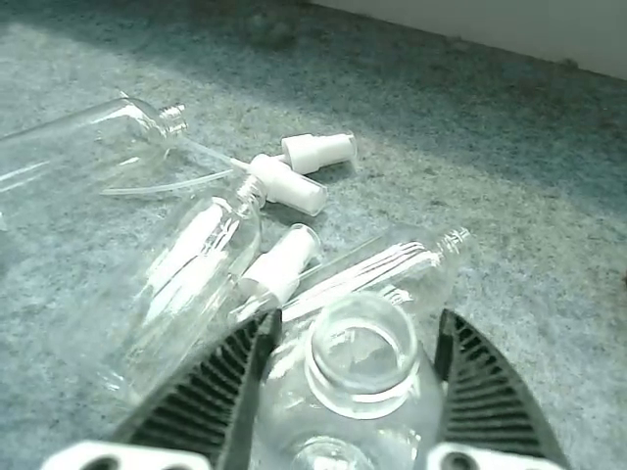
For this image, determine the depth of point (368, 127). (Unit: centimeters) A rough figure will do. 30
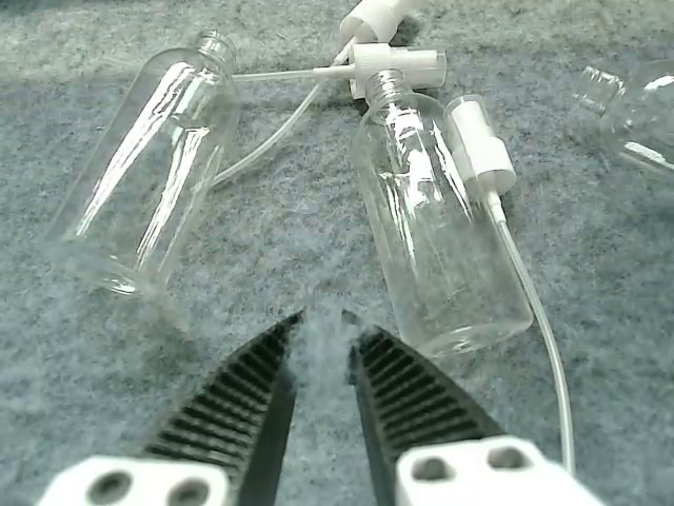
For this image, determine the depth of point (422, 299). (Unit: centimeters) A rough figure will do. 15
